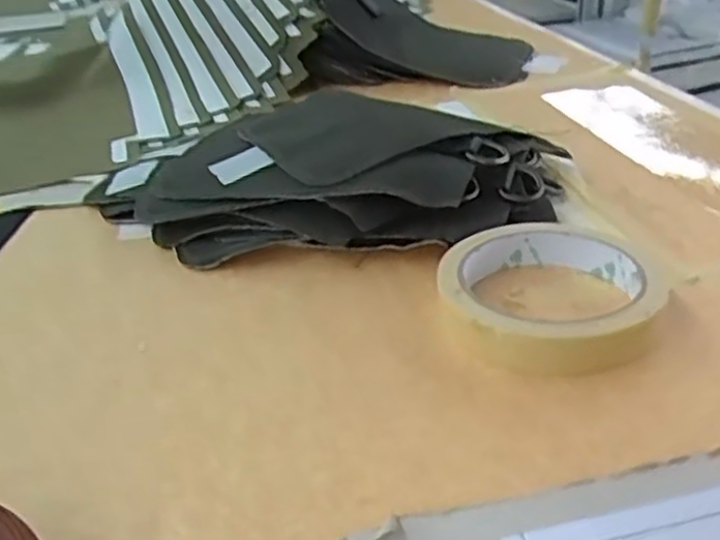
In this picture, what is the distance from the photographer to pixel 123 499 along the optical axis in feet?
0.854

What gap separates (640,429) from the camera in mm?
275

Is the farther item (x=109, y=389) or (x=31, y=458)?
(x=109, y=389)

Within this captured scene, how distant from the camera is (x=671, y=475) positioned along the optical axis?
0.253 metres

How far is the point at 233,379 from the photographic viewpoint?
31.6 centimetres

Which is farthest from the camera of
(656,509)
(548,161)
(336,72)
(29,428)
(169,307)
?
(336,72)

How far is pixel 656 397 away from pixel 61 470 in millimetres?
221

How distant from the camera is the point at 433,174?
398 mm

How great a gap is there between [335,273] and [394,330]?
0.057 m

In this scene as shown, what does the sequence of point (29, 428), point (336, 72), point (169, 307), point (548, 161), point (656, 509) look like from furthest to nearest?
point (336, 72) → point (548, 161) → point (169, 307) → point (29, 428) → point (656, 509)

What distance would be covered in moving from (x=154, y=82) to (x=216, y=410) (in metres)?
0.450

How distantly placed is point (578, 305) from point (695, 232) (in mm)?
100

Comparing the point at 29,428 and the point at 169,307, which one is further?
the point at 169,307

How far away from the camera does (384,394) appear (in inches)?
12.13

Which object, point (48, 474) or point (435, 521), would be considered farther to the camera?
point (48, 474)

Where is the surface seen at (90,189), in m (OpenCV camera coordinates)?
(-0.174, -0.052, 0.495)

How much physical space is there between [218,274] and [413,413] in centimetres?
14.0

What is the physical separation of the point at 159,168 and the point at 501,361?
0.849 ft

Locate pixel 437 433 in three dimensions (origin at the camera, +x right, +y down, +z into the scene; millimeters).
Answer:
(29, 61, 285)

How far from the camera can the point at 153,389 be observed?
12.36 inches

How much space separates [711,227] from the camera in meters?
0.401

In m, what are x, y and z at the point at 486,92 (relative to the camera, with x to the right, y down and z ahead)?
(0.106, -0.148, 0.638)

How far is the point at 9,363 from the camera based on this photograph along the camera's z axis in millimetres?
338
